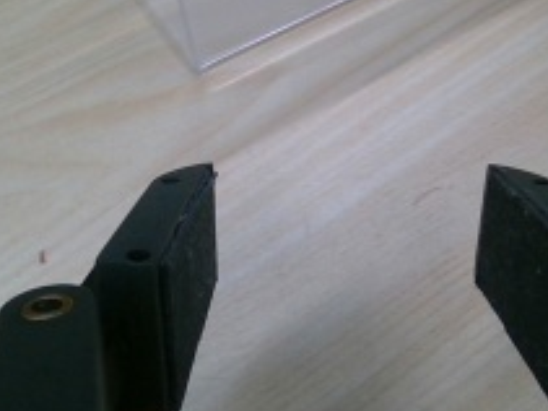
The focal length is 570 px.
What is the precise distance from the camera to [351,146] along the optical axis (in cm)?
15.6

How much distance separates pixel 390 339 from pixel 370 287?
0.53 inches

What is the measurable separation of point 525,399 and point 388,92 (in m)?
0.091

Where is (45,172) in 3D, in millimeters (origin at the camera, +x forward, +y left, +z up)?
(158, 62, 9)

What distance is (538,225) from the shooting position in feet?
0.272

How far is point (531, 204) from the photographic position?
0.285 ft

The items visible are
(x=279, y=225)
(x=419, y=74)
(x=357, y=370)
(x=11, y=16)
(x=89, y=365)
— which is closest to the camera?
(x=89, y=365)

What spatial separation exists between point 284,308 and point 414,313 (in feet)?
0.101

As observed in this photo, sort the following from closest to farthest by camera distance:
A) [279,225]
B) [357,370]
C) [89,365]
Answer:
[89,365]
[357,370]
[279,225]

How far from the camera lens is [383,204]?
0.480ft

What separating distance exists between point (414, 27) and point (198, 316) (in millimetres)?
126

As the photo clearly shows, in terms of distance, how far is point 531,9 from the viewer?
0.179 meters

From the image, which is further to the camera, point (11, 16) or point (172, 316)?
point (11, 16)

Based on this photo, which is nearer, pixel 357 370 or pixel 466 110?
pixel 357 370

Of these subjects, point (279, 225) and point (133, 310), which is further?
point (279, 225)

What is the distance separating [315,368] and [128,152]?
0.259 feet

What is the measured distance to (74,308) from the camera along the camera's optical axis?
0.236 feet

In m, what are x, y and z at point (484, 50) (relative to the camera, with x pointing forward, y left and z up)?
(0.171, -0.066, 0.048)

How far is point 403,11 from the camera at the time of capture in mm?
182

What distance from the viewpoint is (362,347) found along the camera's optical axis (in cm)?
12.8

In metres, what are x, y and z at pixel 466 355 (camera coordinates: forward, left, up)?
(0.125, -0.044, -0.034)

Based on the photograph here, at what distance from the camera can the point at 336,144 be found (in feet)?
0.515
